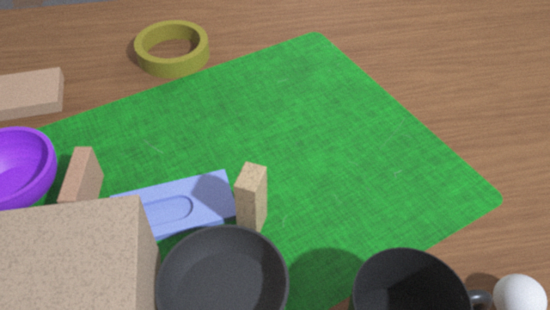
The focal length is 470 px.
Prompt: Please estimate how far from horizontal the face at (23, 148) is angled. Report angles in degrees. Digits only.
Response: 63

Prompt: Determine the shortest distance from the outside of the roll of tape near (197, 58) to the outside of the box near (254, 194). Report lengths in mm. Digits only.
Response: 226

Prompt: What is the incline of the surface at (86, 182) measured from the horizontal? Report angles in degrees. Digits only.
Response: 90

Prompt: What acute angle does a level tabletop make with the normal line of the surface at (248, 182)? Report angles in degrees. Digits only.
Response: 90

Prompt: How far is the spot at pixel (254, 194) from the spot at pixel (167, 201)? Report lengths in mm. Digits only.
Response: 122

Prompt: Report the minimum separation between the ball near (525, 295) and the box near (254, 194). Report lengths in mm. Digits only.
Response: 210

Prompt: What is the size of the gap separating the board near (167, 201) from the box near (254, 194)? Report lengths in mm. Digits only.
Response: 5

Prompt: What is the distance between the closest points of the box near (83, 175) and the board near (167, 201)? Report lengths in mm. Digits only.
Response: 14

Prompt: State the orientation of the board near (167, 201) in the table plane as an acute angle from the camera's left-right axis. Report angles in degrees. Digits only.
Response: 18

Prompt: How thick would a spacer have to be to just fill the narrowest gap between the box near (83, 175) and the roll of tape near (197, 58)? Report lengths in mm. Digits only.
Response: 165

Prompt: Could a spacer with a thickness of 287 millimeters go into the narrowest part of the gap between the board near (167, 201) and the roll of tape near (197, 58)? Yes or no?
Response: no

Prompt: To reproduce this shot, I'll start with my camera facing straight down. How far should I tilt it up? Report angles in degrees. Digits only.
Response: 41

